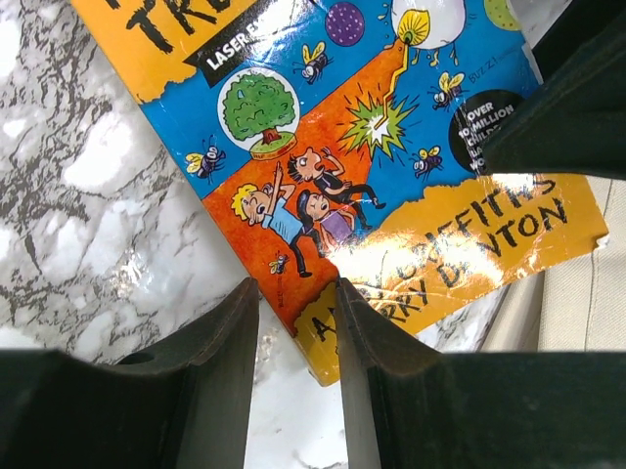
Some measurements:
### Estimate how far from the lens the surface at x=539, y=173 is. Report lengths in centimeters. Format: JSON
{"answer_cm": 13.7}

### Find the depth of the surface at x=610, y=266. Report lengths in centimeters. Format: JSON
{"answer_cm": 19.2}

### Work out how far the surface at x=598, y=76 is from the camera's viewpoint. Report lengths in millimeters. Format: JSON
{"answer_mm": 101}

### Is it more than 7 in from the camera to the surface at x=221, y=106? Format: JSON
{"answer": false}

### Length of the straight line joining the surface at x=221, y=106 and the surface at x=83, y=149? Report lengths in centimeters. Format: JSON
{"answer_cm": 5.7}

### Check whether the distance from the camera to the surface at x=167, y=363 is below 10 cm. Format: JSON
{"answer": true}

